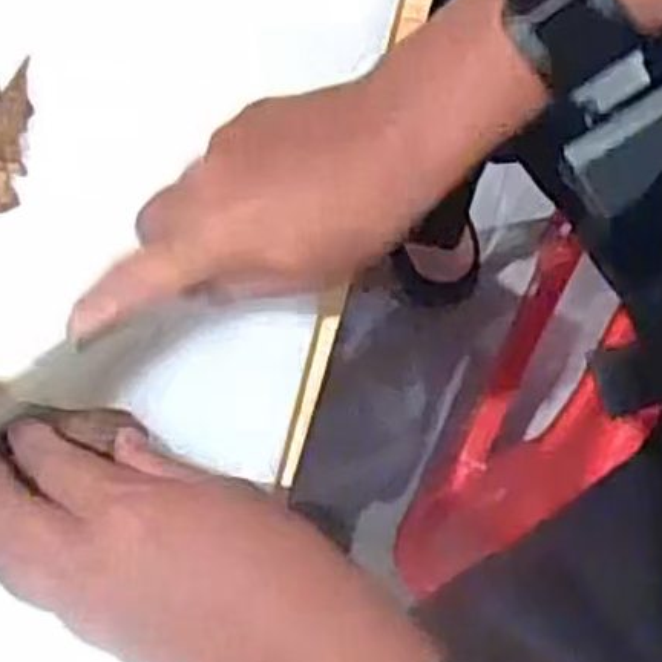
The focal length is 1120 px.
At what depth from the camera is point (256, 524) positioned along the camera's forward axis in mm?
398

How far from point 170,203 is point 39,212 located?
0.305 feet

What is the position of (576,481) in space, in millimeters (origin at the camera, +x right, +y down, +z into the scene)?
(128, 78, 587)

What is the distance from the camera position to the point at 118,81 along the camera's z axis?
50.2cm

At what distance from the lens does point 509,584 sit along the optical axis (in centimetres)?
43.7

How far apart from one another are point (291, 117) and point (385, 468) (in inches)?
27.58

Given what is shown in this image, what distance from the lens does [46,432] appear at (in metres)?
0.443

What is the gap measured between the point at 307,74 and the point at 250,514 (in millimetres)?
209

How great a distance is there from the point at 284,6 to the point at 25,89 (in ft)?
0.400

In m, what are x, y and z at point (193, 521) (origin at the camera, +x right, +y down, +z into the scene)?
(-0.046, 0.065, 0.397)

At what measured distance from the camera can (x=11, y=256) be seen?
1.628ft

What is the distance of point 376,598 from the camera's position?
1.231 feet

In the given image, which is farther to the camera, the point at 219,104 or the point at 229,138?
the point at 219,104

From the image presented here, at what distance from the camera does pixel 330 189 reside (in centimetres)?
39.5

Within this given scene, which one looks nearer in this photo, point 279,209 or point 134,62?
point 279,209

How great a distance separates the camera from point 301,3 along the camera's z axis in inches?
19.74

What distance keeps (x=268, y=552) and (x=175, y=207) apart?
0.131 m

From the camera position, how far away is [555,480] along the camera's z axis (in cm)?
61.6

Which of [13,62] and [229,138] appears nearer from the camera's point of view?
[229,138]

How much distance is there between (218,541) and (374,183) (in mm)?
134

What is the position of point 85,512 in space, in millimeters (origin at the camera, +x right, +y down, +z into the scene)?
(-86, 63, 412)
